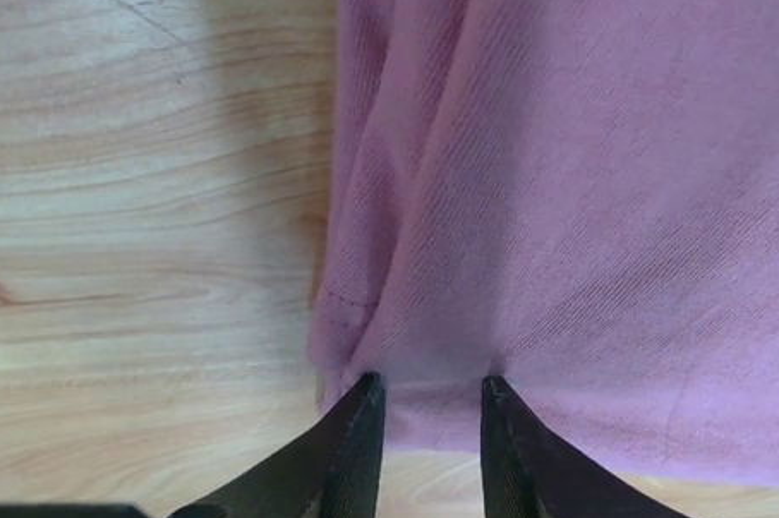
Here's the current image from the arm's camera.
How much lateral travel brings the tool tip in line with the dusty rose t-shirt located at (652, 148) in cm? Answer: Right: 3.8 centimeters.
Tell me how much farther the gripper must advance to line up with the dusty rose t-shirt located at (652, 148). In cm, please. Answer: 1.1 centimeters.
